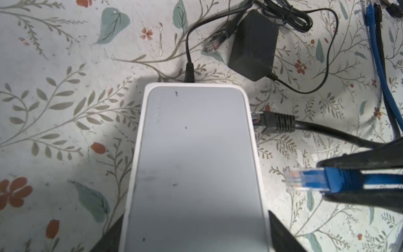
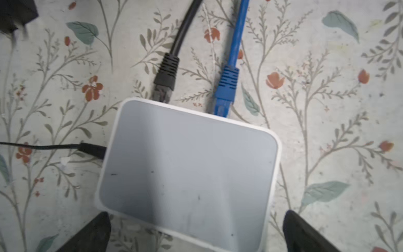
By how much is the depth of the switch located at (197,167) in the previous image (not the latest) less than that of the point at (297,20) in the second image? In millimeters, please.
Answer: 35
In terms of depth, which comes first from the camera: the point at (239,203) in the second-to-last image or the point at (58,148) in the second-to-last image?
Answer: point at (239,203) in the second-to-last image
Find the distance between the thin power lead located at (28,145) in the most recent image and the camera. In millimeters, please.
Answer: 140
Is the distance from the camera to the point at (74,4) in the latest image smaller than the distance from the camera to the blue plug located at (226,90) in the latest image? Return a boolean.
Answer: False
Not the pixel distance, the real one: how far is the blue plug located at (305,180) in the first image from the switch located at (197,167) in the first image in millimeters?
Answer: 60
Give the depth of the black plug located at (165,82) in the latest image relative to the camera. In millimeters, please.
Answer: 117
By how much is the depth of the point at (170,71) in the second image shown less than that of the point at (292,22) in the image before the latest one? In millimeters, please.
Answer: 93
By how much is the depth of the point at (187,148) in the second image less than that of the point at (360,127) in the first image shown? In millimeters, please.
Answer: 144
